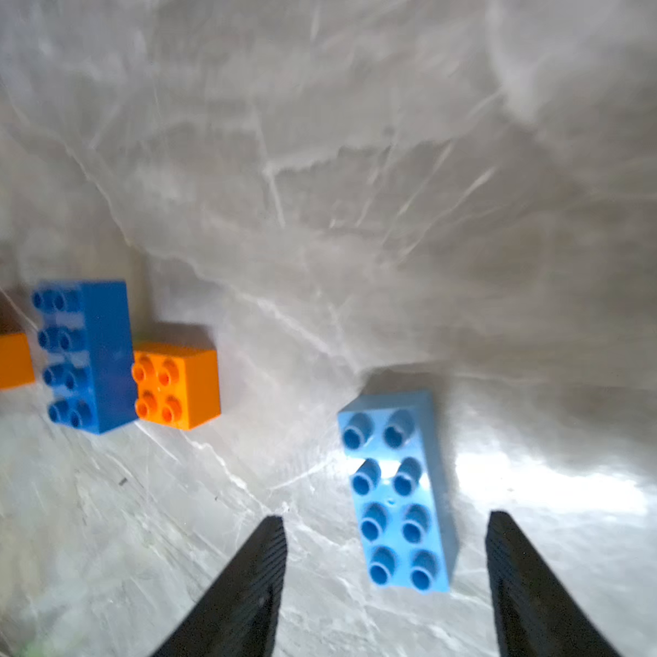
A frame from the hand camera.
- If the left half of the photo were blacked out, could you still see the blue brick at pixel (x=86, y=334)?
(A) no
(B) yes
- A
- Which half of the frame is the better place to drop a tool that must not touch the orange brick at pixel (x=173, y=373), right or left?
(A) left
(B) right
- B
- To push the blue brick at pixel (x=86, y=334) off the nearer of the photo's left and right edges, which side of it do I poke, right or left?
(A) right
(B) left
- A
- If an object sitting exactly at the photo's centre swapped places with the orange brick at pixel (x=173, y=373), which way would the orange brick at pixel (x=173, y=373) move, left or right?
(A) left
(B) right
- B
